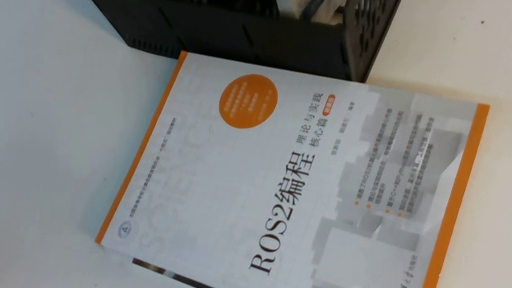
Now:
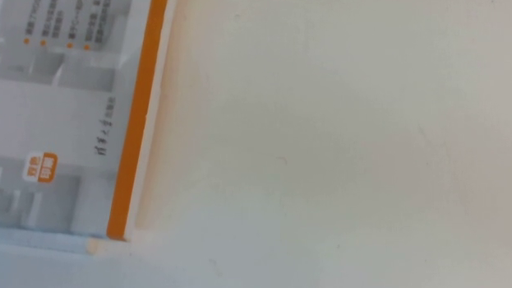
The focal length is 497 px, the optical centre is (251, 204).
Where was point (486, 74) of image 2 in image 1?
out of view
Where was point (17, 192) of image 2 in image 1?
out of view
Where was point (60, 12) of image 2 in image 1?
[382, 184]
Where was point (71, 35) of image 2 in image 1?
[389, 203]
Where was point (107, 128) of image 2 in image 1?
[409, 279]
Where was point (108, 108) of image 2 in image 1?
[411, 263]
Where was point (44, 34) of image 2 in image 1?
[370, 199]
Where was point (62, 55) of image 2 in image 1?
[381, 218]
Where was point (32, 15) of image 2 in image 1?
[362, 184]
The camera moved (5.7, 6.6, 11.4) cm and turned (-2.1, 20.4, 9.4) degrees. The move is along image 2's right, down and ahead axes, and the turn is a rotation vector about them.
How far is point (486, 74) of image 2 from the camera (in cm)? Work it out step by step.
In image 1: out of view, so can't triangulate
Estimated depth ≈ 28.1 cm
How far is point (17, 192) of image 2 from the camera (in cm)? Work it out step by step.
In image 1: out of view, so can't triangulate
Estimated depth ≈ 23.3 cm
